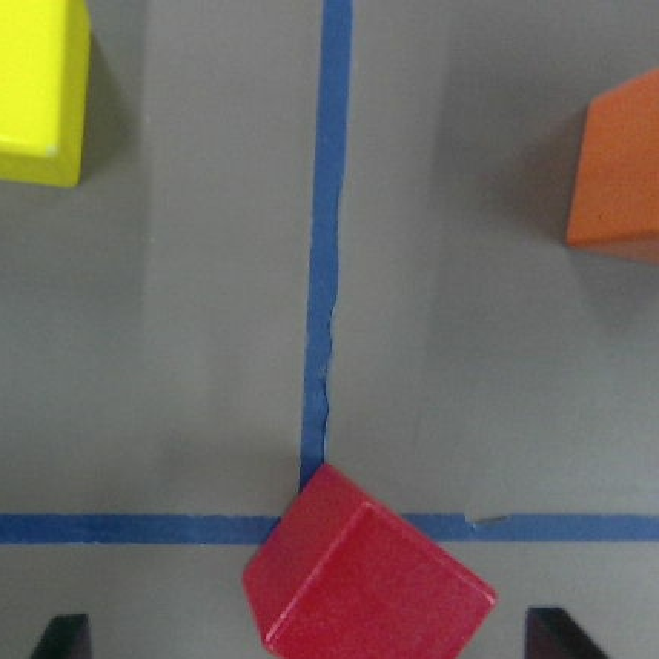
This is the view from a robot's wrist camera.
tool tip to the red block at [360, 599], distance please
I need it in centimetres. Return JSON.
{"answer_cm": 5.7}
